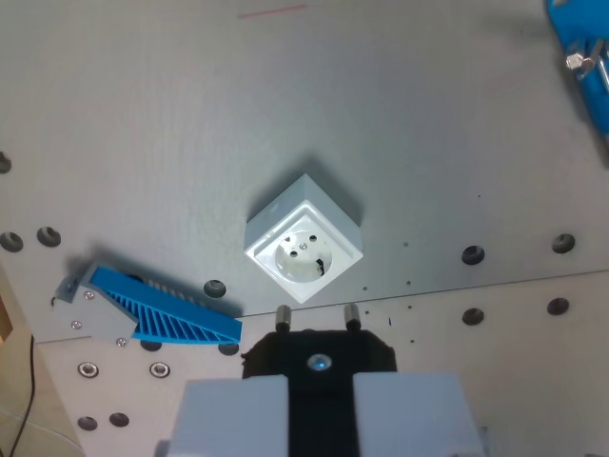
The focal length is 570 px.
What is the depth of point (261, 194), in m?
0.43
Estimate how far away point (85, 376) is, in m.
0.51
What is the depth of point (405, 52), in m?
0.39
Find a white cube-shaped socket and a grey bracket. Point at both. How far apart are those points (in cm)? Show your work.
White cube-shaped socket: at (303, 240), depth ≈ 41.3 cm
Grey bracket: at (86, 311), depth ≈ 43.7 cm
Offset across the image ≈ 17.3 cm
Depth offset = 43.7 − 41.3 = 2.4 cm
Straight-line distance = √(offset across the image² + depth offset²) = √(17.3² + 2.4²) = 17.5 cm
